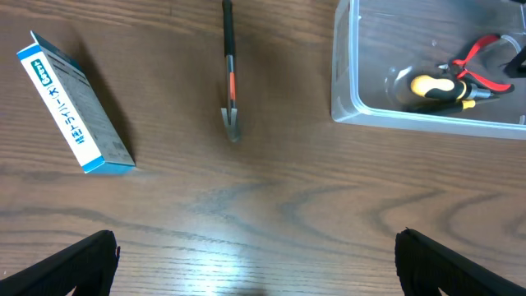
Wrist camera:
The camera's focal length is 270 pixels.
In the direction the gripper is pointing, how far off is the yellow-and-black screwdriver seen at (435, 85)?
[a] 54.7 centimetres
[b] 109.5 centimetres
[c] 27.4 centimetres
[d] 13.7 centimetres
c
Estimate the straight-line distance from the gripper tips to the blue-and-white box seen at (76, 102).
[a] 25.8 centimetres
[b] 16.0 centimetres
a
